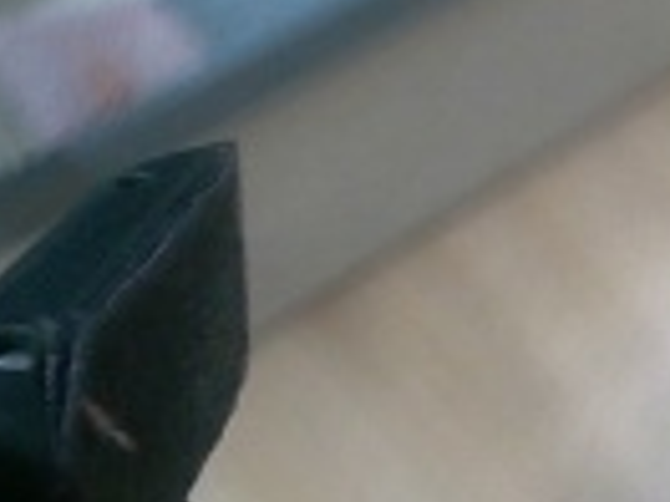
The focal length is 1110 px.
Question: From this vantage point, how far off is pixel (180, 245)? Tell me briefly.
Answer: Somewhere near 0.084 meters.

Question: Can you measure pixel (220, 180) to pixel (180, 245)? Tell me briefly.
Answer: roughly 0.011 meters

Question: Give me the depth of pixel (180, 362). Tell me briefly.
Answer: About 0.085 meters from the camera.

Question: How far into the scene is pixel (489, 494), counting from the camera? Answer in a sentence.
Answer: It's about 0.241 meters away.

